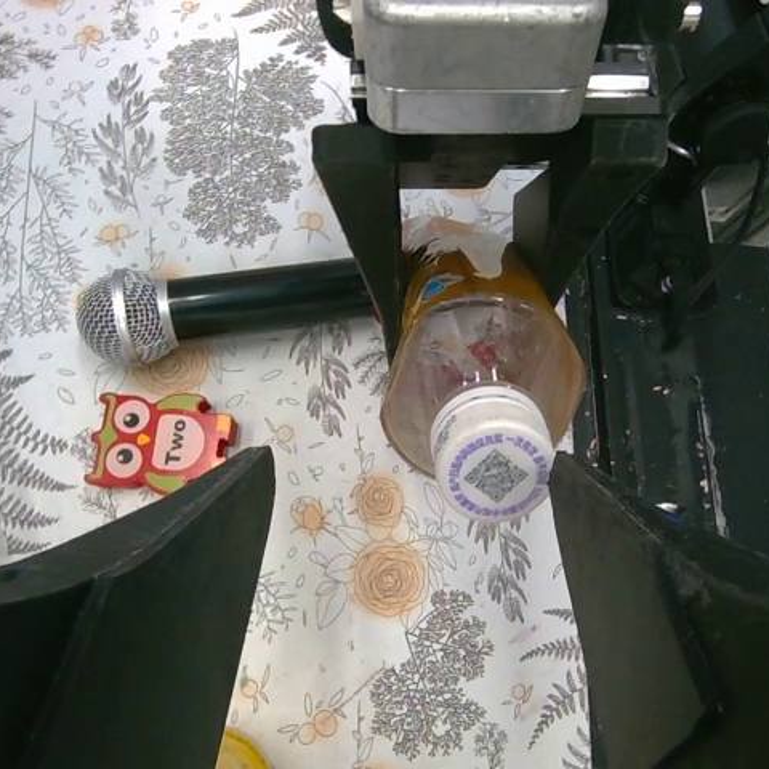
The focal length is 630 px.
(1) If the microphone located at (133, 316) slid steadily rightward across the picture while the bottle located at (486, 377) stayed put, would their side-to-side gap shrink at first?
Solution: Yes
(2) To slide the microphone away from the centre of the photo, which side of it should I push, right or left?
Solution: Right
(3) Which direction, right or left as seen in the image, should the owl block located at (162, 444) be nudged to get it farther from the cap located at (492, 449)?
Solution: Left
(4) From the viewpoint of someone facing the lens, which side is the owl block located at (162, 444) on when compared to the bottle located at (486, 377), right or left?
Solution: Right
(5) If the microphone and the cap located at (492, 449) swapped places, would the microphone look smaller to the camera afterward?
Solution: No
